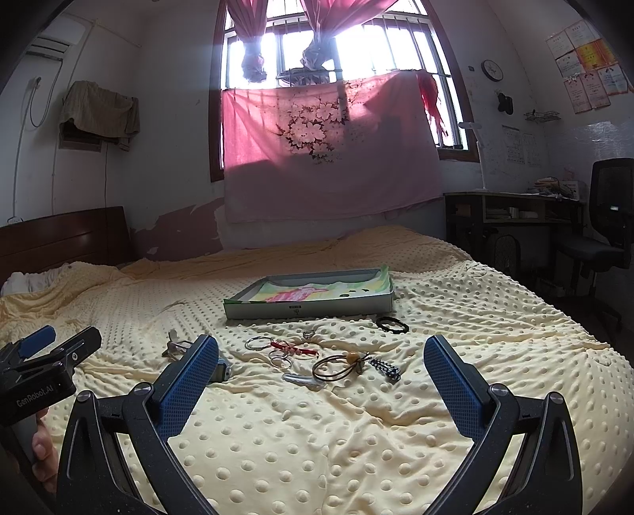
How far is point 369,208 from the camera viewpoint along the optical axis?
132.6 centimetres

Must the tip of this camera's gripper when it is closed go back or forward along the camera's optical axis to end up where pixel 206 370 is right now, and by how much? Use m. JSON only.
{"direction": "back", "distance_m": 0.036}

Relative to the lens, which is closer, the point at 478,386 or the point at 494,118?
the point at 478,386

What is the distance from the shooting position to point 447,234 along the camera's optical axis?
4.253ft

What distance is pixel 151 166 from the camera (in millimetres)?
1374

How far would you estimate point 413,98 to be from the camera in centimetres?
116.3

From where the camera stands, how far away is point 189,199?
1427 millimetres

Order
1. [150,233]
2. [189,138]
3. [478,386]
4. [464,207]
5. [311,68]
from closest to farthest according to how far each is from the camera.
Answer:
[478,386] < [464,207] < [311,68] < [189,138] < [150,233]

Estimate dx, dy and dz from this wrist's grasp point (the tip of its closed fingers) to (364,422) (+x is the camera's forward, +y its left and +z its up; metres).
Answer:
(0.063, -0.041, -0.109)

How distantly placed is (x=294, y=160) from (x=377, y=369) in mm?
1303

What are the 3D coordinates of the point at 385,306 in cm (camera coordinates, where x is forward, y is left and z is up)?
(41.5, -11.8, -7.0)

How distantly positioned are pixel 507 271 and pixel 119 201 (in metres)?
2.660

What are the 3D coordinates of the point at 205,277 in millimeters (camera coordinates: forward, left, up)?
(1104, 553, -48)

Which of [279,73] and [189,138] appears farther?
[189,138]

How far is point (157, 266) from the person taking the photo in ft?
4.411

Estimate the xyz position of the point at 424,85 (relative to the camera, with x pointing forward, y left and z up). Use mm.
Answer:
(1145, -689, 1186)

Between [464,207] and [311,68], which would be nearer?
[464,207]

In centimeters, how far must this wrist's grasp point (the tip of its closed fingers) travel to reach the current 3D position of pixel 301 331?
27.2

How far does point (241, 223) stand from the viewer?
143.8cm

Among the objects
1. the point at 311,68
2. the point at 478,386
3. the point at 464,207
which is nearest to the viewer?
the point at 478,386

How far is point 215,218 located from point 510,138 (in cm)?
211.9

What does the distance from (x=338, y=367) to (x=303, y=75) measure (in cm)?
166.0

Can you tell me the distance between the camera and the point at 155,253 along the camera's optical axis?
1544 millimetres

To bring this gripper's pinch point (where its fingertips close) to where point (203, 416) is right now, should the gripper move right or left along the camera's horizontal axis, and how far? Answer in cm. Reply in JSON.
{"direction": "left", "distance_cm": 11.4}

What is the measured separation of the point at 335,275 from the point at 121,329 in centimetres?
56.8

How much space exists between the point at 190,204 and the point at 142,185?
20.24 inches

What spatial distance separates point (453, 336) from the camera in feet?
1.010
